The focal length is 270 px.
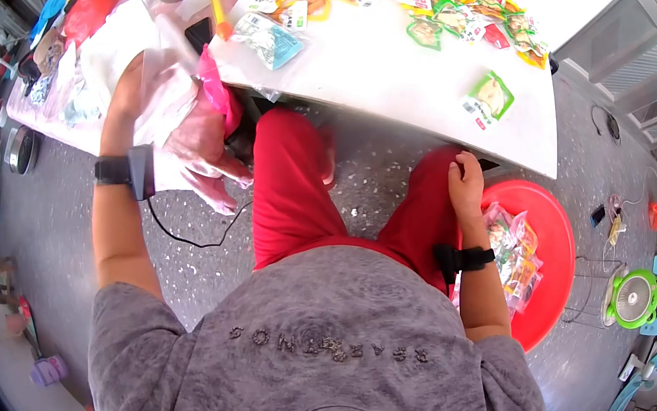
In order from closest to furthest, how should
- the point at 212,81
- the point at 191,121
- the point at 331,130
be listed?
the point at 212,81 → the point at 191,121 → the point at 331,130

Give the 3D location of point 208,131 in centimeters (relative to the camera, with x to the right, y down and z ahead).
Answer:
(-26.4, -15.5, 52.1)

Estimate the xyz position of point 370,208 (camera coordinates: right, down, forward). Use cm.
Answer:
(14.0, 0.9, 88.5)

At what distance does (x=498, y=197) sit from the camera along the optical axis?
32.94 inches

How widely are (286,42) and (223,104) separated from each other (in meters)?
0.17

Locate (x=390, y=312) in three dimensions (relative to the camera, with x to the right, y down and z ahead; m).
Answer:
(0.056, 0.101, 0.230)

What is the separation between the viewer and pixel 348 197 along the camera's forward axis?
889 mm

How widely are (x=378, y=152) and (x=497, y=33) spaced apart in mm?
563

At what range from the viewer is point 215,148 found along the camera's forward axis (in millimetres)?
550

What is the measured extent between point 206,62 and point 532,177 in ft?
4.02

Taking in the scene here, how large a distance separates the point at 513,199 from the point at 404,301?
912mm

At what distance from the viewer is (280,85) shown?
42.7 cm

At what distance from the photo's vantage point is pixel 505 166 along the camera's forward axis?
54.2 centimetres

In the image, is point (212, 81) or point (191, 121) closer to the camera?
point (212, 81)

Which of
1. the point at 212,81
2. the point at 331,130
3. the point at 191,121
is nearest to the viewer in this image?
the point at 212,81

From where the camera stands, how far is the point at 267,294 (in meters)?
0.24

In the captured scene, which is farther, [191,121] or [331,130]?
[331,130]

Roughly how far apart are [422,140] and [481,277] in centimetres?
64.2

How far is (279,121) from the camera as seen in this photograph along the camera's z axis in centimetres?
46.3

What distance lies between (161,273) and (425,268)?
950mm

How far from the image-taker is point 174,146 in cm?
47.4

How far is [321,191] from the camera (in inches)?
19.44
